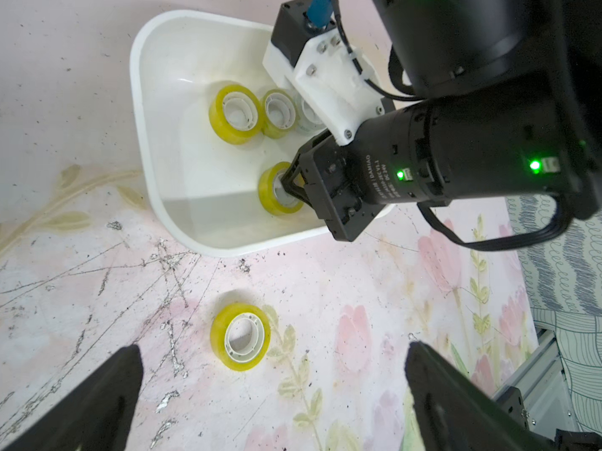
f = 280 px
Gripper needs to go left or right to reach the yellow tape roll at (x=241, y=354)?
left
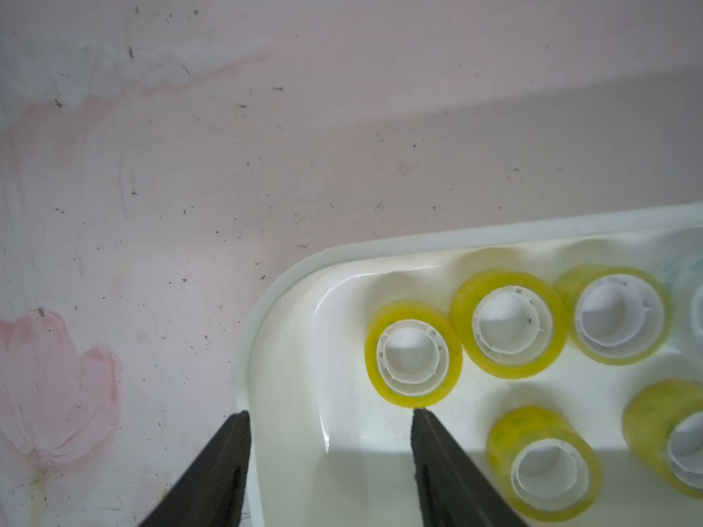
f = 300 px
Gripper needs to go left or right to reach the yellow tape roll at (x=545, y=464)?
right
